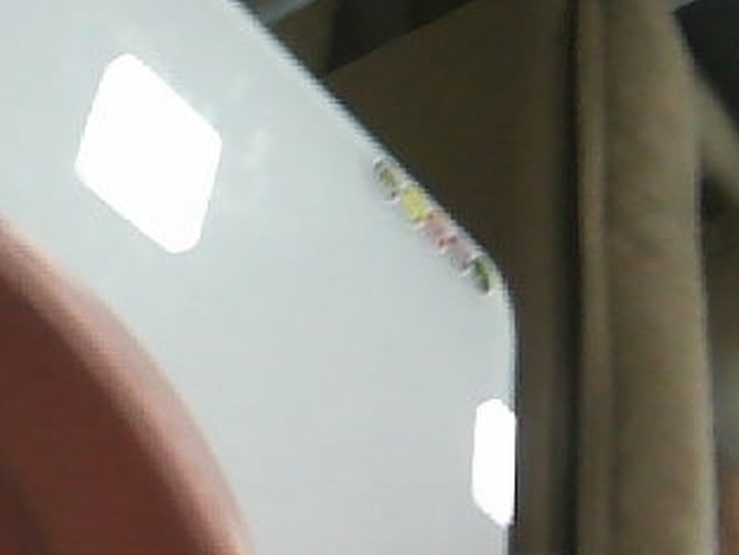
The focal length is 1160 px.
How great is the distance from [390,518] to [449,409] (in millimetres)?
117

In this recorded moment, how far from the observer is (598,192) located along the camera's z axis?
1.388 metres

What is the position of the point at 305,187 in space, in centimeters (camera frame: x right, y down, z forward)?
(-3.8, -5.3, 69.1)

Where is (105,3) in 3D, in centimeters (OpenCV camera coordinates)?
(-13.3, -13.8, 58.6)

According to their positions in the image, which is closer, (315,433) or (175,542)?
(175,542)

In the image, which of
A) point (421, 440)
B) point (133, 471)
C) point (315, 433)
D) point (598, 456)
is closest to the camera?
point (133, 471)

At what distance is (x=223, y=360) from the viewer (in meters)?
0.579

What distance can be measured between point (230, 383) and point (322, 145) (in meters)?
0.201

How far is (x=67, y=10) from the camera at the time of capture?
22.04 inches

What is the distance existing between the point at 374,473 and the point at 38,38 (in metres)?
0.301

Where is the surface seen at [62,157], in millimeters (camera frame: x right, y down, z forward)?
(-140, -55, 526)

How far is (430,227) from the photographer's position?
2.667 ft

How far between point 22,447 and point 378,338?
1.889 feet

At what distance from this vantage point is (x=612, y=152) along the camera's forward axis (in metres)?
1.424

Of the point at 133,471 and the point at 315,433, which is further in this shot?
the point at 315,433

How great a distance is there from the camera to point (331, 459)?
0.632 metres

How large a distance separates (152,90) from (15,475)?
0.475 m

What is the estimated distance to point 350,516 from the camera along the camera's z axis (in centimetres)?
63.1

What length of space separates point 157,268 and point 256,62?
18.2cm

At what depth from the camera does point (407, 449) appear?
27.63 inches

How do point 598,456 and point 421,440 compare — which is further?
point 598,456

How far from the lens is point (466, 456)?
0.762 metres

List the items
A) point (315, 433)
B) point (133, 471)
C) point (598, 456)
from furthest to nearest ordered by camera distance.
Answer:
1. point (598, 456)
2. point (315, 433)
3. point (133, 471)
